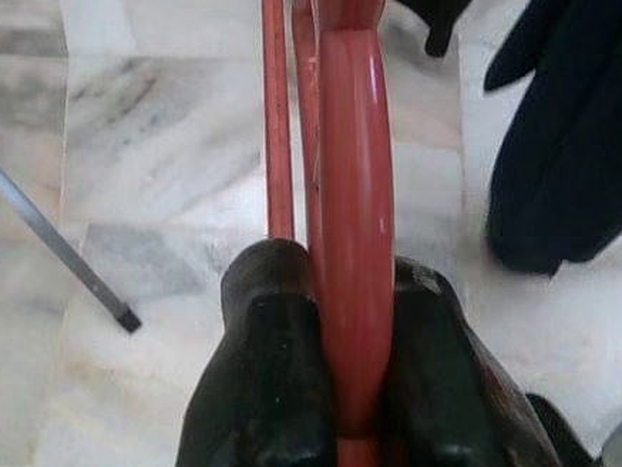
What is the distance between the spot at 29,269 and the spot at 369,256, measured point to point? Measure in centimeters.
That's roughly 82.7cm.
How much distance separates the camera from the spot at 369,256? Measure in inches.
I'd estimate 2.5in.
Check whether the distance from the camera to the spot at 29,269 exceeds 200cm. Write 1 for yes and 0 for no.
0
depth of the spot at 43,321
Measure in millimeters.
759mm.
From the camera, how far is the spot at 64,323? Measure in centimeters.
The spot at 64,323 sits about 75.9cm away.
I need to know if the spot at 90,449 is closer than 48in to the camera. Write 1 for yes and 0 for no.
1
